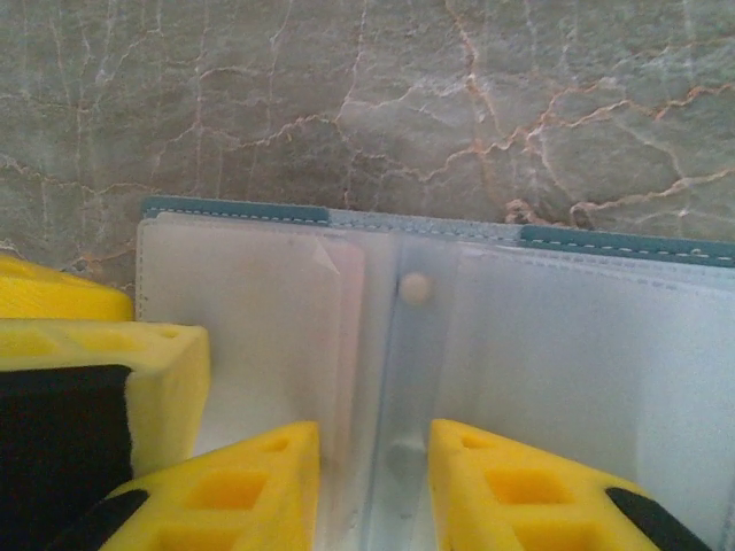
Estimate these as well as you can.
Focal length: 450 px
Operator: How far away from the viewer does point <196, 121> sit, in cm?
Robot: Roughly 11.9 centimeters.
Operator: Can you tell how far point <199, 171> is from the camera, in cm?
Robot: About 12.0 centimeters.
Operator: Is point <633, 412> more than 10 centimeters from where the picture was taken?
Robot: nope
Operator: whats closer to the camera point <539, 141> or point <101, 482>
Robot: Point <101, 482>.
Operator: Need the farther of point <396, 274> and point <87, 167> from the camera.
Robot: Point <87, 167>, by depth.
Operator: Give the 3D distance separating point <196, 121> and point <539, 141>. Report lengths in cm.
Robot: My estimate is 8.7 centimeters.
